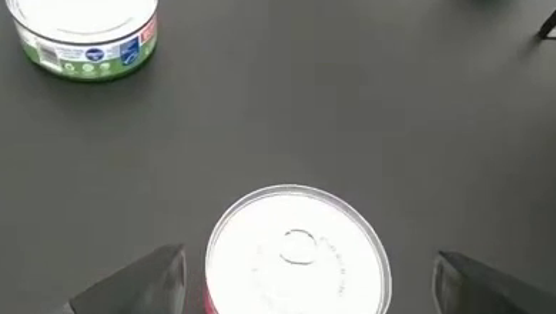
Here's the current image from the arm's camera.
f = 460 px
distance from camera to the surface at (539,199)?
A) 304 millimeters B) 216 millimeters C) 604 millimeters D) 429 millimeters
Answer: A
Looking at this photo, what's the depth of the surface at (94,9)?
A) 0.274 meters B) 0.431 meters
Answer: A
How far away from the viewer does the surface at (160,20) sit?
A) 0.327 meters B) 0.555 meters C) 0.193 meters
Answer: A
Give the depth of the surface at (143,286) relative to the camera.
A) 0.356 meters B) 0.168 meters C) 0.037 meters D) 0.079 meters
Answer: D
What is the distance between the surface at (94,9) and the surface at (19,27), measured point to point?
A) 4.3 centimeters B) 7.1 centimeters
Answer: A
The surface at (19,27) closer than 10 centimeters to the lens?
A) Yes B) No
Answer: B
